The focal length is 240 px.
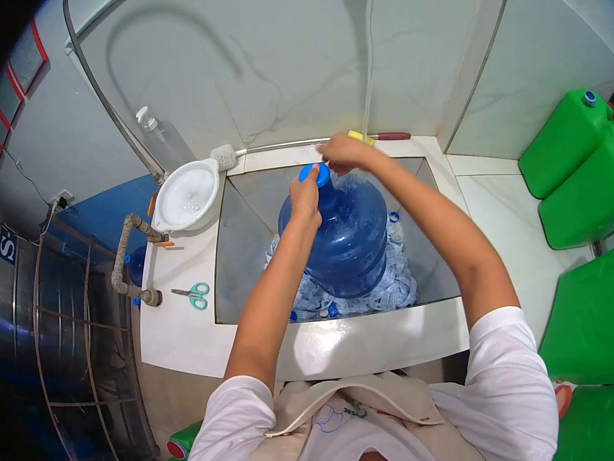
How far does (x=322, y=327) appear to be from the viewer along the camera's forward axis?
45.8 cm

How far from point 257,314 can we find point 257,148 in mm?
519

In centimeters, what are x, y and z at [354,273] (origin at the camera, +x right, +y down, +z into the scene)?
(13.0, 12.0, 64.3)

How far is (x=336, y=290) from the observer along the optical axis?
0.76 metres

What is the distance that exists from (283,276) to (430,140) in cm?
59.3

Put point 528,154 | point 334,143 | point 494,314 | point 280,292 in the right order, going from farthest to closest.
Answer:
point 528,154 > point 334,143 > point 280,292 > point 494,314

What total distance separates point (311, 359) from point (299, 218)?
293 mm

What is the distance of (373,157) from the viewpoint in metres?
0.31

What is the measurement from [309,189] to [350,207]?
0.414 ft

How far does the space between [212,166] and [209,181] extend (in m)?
0.04

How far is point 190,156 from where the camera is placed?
0.65m

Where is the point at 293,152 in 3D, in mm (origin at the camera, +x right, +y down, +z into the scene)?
(-42, -217, 636)

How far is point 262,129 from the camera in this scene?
611 millimetres

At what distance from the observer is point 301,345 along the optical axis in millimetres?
452

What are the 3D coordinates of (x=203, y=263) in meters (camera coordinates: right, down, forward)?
(-0.266, 0.082, 0.558)

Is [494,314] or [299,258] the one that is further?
[299,258]

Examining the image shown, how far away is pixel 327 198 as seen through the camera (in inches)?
19.16

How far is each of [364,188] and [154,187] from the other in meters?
0.83

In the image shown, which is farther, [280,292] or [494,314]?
[280,292]

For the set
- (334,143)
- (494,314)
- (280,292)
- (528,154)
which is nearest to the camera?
(494,314)

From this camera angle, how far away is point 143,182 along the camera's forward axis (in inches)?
30.31

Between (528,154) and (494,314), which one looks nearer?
(494,314)

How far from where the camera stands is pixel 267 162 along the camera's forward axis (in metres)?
0.63
